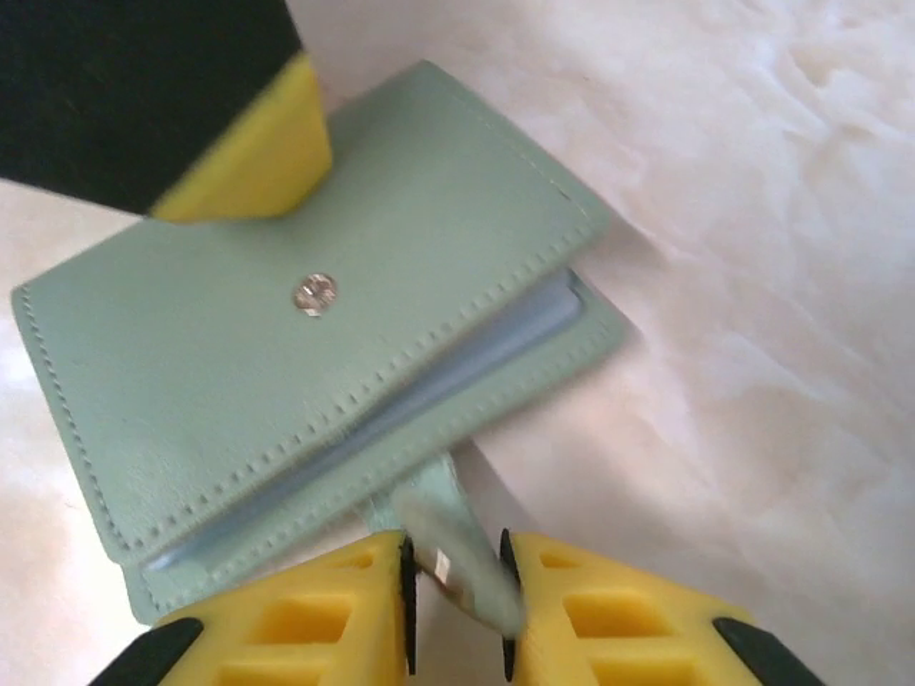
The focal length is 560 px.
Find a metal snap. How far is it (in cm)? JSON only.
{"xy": [316, 293], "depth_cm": 10.5}
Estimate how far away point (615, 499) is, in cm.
10.7
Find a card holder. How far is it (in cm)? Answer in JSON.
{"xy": [195, 385], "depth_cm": 10.1}
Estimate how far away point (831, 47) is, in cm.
14.1
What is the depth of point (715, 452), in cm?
10.8
